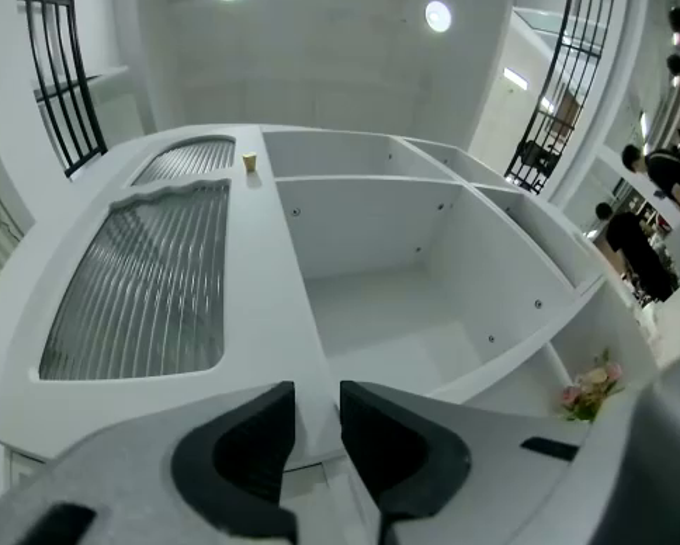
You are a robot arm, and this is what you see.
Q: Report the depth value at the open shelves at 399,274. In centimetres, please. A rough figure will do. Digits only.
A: 54
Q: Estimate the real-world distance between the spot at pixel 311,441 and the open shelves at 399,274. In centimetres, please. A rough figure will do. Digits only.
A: 49
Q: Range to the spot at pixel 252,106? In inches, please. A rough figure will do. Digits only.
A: 142
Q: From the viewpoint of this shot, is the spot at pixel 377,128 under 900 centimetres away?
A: yes
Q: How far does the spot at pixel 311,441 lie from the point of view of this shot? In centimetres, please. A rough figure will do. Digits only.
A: 9
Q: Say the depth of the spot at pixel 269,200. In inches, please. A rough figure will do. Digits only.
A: 8
